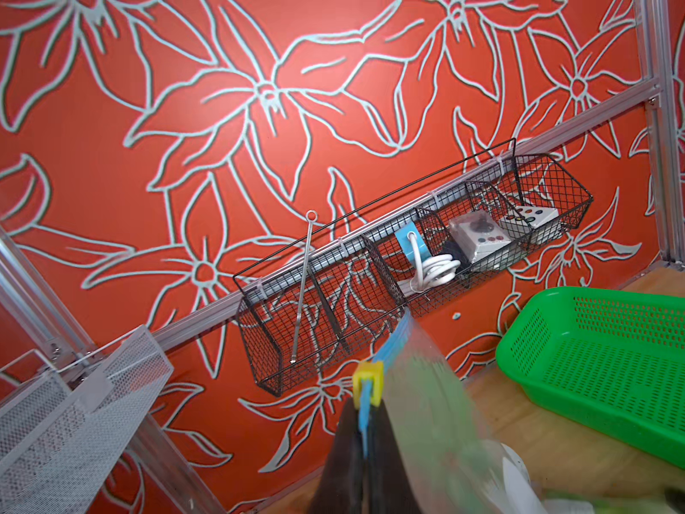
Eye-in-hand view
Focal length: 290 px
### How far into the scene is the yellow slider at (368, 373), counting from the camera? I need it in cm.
9.5 centimetres.

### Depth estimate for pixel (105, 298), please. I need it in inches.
It's roughly 18.8 inches from the lens.

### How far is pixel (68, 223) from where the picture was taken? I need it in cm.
The depth is 44.3 centimetres.

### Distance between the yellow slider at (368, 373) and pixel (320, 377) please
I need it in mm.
It's about 538 millimetres.

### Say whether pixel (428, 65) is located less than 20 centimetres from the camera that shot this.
No

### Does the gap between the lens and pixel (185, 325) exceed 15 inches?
Yes

